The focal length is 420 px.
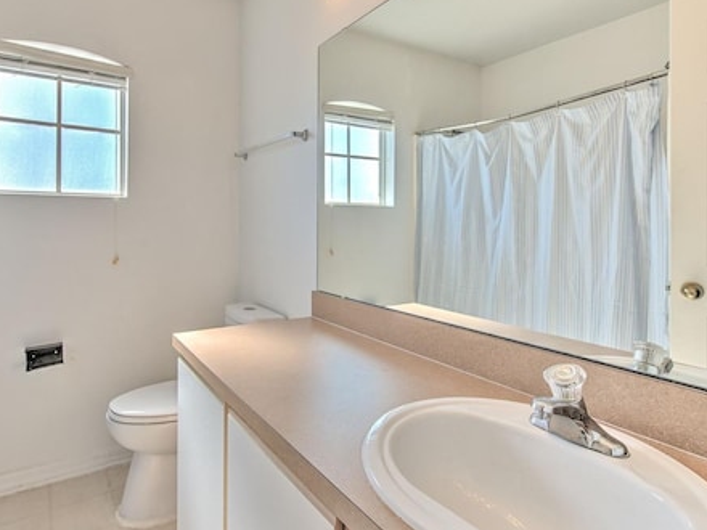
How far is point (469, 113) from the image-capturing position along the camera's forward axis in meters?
1.17

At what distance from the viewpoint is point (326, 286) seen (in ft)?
5.39

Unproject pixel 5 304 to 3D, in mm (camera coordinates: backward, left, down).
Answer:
(-1664, 1524, 173)

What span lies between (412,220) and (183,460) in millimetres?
1038

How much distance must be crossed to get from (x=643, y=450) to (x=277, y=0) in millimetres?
2084

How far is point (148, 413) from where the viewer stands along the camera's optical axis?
1.58m

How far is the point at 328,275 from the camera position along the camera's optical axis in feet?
5.39

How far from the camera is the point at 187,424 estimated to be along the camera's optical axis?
49.2 inches

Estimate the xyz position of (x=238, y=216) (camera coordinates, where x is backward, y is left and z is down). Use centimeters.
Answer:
(-228, 66, -28)

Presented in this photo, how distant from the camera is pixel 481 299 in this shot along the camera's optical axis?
3.79 ft

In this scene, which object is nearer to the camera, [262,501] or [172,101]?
[262,501]

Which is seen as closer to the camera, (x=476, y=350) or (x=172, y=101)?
(x=476, y=350)

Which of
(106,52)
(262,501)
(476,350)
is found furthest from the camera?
(106,52)

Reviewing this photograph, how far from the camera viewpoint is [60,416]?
1833 millimetres

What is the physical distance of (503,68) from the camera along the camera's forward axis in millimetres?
1089

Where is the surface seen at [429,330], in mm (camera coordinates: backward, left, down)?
(-1193, -196, 173)

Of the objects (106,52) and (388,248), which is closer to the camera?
(388,248)

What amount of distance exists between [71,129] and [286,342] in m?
1.51

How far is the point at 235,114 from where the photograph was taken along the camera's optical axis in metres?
2.23

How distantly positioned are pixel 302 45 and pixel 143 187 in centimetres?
103

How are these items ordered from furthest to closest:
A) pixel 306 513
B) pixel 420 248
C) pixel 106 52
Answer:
pixel 106 52 → pixel 420 248 → pixel 306 513

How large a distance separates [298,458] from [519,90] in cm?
96

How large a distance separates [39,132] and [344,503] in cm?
204
